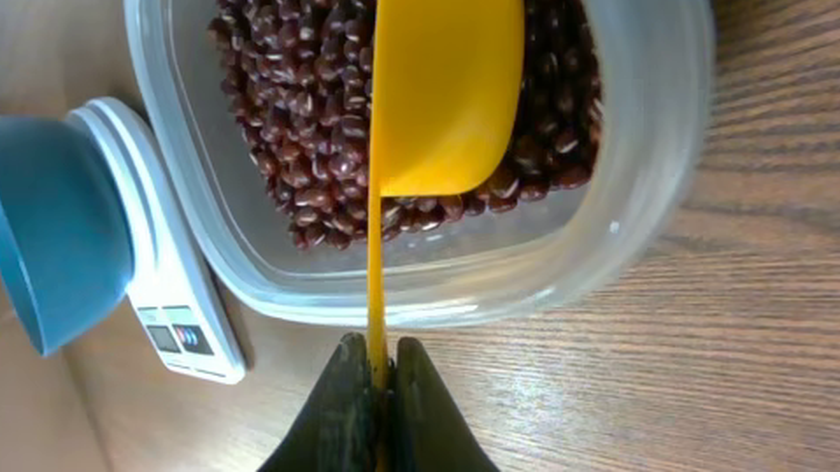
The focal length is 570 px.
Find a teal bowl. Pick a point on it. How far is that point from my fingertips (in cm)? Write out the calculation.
Where the fingertips would meet: pixel (388, 364), depth ≈ 9.5 cm
Teal bowl: pixel (41, 190), depth ≈ 33.0 cm
Ahead = object depth - fingertip depth = 33.0 - 9.5 = 23.5 cm
Right of the fingertips ≈ -20.3 cm
Down from the fingertips ≈ -1.4 cm
Total distance = √(ahead² + right² + down²) = √(23.5² + (-20.3)² + (-1.4)²) = 31.1 cm
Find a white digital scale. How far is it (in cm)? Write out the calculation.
Pixel: (177, 306)
Edge pixels: (93, 100), (207, 377)
Size in the image = √((207 - 93)² + (377 - 100)²) = 300 px
True size ≈ 21.4 cm
Distance from the camera = focal length × true size / size in the image = 570 × 21.4 / 300 = 40.7 cm
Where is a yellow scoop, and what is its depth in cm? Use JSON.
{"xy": [448, 74], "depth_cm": 11.1}
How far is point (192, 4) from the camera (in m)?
0.175
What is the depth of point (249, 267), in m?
0.173
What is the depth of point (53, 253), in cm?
32.9
